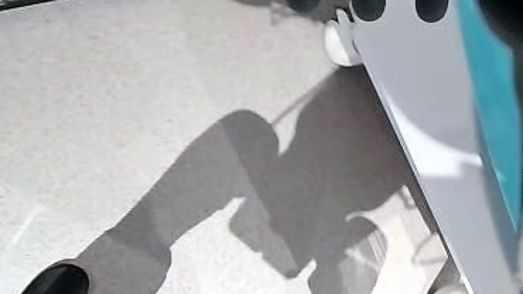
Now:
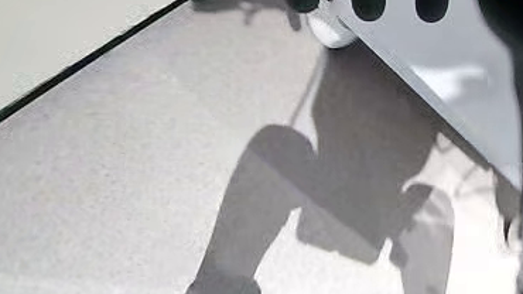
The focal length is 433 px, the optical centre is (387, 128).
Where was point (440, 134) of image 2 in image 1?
[406, 188]
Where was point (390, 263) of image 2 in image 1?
[306, 286]
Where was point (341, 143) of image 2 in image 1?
[309, 155]
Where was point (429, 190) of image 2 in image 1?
[371, 229]
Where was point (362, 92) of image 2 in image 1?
[348, 117]
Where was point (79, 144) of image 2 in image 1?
[66, 59]
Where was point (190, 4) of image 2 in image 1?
out of view
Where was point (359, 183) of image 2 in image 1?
[310, 198]
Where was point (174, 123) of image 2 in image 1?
[162, 75]
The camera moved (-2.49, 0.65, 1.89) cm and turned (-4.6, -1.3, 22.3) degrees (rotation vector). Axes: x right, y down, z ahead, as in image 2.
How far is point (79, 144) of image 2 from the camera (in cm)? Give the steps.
Match in image 1: (66, 59)
Lens distortion: too large to triangulate
Depth by eye ≈ 61.6 cm
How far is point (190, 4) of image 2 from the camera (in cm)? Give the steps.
Match in image 1: out of view, so can't triangulate
Depth by eye ≈ 71.0 cm
